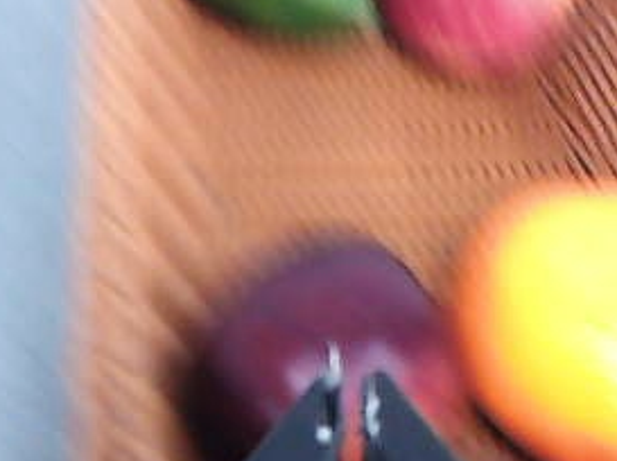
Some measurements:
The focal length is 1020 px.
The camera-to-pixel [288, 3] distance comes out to 34.9 cm.
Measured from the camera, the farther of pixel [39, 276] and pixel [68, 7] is pixel [68, 7].
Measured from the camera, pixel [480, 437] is 28.1 cm away.
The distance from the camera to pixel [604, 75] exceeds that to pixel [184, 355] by 9.6 cm.
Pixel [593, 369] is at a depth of 23.8 cm.
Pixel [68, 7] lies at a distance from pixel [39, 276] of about 13.0 cm.
